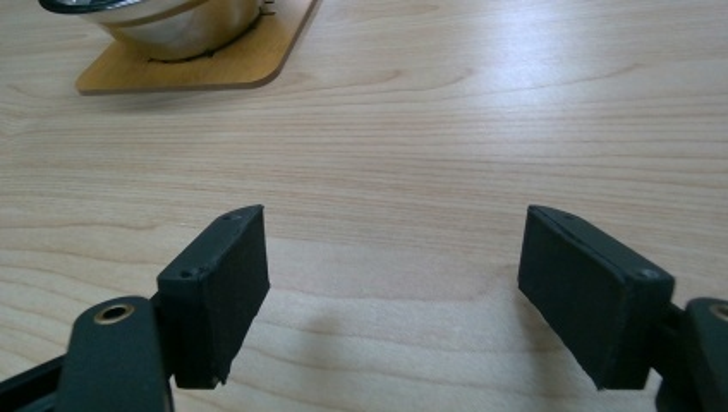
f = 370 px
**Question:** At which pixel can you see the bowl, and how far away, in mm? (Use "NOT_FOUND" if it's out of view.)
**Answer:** (162, 21), 184 mm

